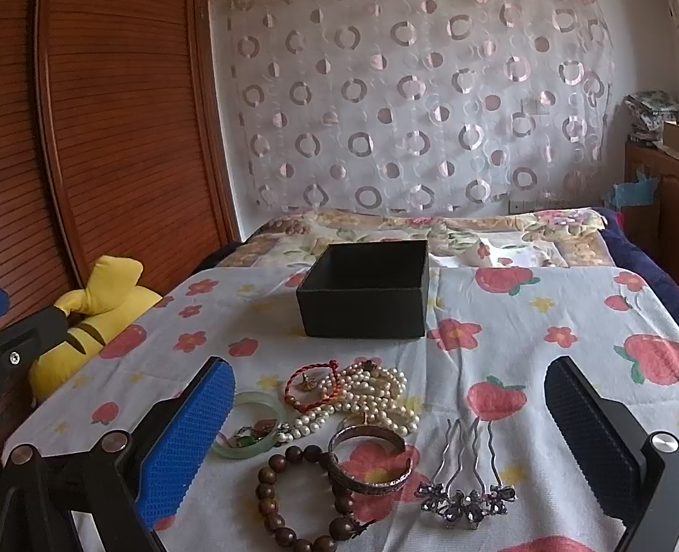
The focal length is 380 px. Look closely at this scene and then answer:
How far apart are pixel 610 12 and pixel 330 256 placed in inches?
89.59

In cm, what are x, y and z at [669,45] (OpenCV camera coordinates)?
(189.6, -135.6, 129.0)

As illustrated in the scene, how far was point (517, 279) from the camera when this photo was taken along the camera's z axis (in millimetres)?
448

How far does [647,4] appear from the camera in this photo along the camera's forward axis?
4.062 feet

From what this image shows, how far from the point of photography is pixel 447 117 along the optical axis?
1.944 m

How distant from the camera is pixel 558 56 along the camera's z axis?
5.197 feet

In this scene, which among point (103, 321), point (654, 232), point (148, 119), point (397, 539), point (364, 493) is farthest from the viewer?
point (654, 232)

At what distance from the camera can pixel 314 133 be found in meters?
2.180

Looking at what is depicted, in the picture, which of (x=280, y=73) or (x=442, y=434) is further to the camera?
(x=280, y=73)

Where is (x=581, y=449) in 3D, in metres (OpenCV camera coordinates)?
(0.057, 0.044, 0.072)

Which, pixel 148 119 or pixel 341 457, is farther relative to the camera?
pixel 148 119

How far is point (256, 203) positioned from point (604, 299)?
91.81 inches

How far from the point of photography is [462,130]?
76.90 inches

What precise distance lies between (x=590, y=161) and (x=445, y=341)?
2.059m

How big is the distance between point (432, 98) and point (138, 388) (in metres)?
2.039

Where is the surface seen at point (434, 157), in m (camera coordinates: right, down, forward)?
(0.531, -0.676, 2.062)

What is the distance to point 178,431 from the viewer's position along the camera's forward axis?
8.2 centimetres

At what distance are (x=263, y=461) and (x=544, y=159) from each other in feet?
7.084

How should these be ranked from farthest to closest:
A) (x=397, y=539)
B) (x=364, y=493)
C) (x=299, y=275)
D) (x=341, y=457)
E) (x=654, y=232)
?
1. (x=654, y=232)
2. (x=299, y=275)
3. (x=341, y=457)
4. (x=364, y=493)
5. (x=397, y=539)

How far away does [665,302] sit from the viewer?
0.712m

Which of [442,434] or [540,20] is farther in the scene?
[540,20]

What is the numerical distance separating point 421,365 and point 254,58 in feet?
7.570

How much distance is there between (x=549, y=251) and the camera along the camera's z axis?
1.077 metres
